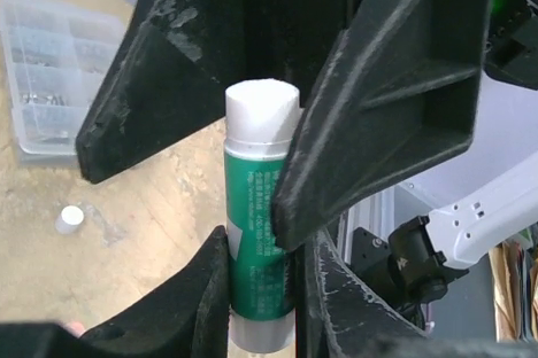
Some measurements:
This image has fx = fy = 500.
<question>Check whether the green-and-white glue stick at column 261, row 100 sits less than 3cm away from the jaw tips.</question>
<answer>Nope</answer>
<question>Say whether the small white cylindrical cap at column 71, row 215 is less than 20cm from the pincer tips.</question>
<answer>Nope</answer>
